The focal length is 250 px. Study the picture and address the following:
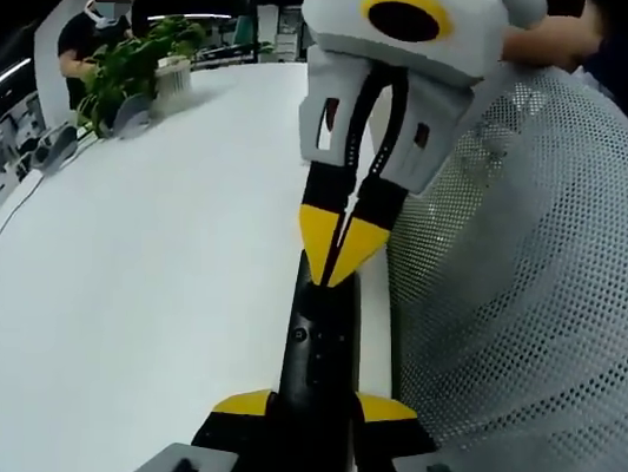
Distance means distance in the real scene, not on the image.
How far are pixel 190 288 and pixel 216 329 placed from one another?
1.56 inches

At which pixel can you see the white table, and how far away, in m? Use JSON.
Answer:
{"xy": [139, 284], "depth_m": 0.157}

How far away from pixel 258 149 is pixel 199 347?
252 millimetres

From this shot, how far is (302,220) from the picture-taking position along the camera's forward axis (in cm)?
13.1

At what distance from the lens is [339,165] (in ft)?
0.392

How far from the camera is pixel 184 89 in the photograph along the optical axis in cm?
44.9

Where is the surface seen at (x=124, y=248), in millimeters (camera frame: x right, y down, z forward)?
(-175, 4, 182)

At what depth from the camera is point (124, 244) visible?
18.5 centimetres

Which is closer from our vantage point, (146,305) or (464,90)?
(464,90)

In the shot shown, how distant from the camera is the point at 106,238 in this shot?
0.190 m

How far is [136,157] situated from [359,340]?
40.7 cm

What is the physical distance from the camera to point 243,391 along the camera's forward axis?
11.4cm

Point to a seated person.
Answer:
(104, 19)

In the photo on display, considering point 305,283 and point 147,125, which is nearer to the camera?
point 305,283

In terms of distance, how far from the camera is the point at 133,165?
0.292 metres

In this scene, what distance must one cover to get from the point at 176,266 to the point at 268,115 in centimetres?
34.2

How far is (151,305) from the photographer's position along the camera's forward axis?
5.77 inches

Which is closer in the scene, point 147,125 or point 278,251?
point 278,251

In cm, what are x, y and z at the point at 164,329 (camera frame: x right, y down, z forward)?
(-10.0, 5.8, 13.5)

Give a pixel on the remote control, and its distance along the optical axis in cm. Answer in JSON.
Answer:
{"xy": [317, 373], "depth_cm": 11.6}
